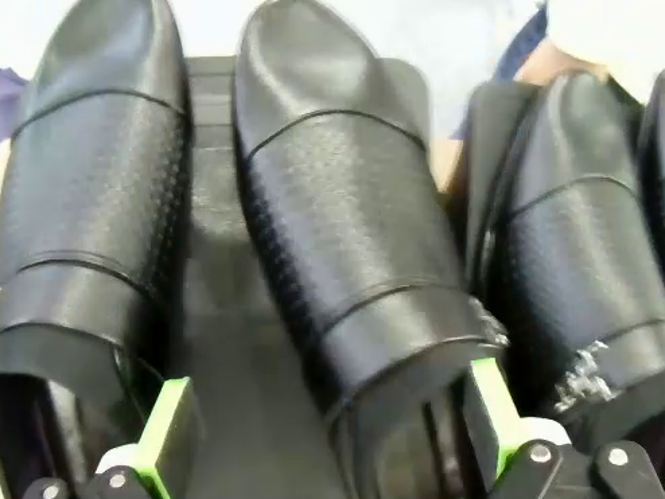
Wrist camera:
How much larger is the depth of the surface at (452,4) than that of the surface at (632,222)?
A. 70.1 centimetres B. 109.6 centimetres C. 171.1 centimetres D. 44.9 centimetres
B
Which of these is closer to the viewer: the surface at (575,361) or the surface at (86,305)?
A. the surface at (575,361) B. the surface at (86,305)
B
how about the surface at (244,378), is it farther than 17 centimetres from the camera
A. Yes B. No
A
What distance is there between the surface at (244,378) and the surface at (86,305)?
A. 18.1 centimetres B. 10.5 centimetres
B
